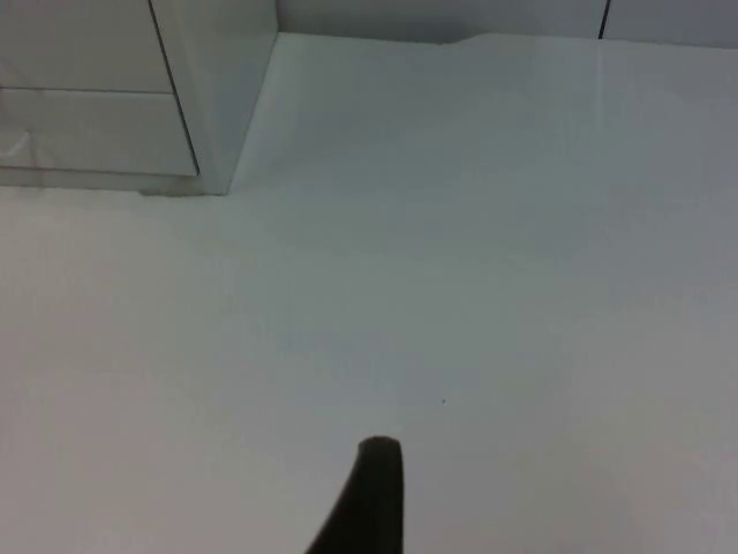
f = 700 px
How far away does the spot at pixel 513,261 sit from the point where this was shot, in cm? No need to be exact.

Its depth is about 51 centimetres.

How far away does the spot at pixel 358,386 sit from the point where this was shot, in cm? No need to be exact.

Its depth is about 45 centimetres.

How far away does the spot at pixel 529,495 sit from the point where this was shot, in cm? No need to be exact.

Its depth is about 40 centimetres.

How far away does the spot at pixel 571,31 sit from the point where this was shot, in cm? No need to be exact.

Its depth is about 70 centimetres.

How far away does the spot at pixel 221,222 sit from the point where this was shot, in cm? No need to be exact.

Its depth is about 55 centimetres.

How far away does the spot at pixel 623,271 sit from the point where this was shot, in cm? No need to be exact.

Its depth is about 50 centimetres.

